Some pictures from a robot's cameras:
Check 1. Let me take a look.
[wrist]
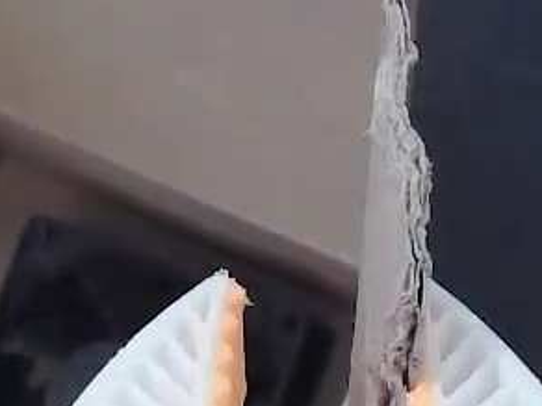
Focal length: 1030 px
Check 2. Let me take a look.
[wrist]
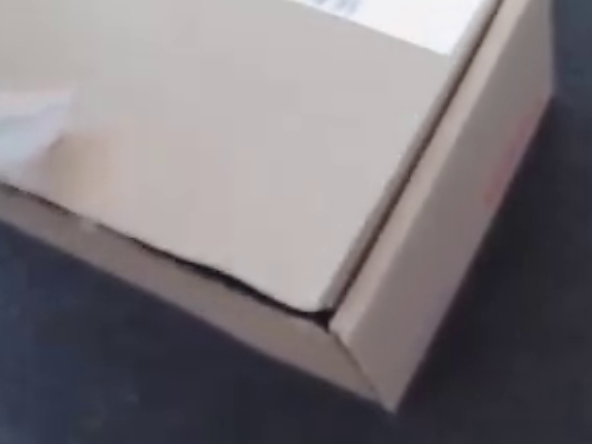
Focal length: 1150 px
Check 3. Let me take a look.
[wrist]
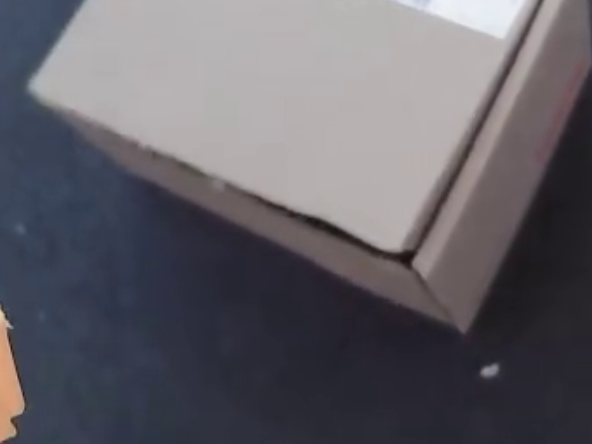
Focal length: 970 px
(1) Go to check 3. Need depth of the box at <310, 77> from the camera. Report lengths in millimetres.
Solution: 319 mm
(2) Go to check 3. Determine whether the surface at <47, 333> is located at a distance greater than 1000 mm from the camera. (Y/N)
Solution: N
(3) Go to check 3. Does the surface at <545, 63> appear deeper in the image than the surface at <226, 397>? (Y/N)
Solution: N
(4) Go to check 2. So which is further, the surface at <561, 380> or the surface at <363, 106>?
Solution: the surface at <561, 380>
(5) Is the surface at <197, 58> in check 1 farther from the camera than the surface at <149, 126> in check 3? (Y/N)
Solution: N
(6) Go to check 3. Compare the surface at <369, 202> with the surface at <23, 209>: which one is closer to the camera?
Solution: the surface at <369, 202>
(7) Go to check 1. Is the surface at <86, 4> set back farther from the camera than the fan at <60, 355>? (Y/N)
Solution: N
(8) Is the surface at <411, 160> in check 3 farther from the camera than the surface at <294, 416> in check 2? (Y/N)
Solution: N
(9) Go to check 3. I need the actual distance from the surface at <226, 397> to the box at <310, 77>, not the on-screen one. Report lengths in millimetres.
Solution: 148 mm
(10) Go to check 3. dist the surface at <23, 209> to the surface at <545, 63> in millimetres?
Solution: 266 mm
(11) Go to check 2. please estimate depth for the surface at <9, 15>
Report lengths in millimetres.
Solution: 331 mm
